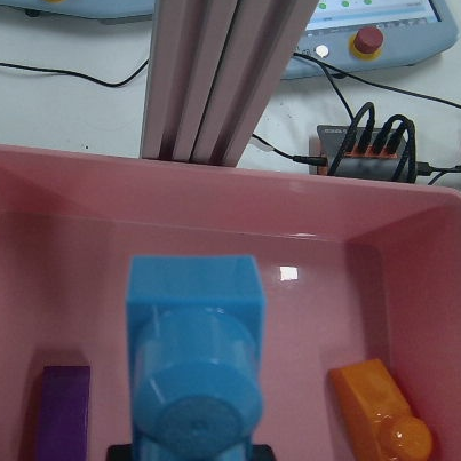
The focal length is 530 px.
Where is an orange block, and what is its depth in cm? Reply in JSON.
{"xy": [384, 431], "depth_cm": 33.0}
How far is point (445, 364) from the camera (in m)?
0.333
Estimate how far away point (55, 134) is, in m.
0.572
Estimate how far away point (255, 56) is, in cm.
24.0
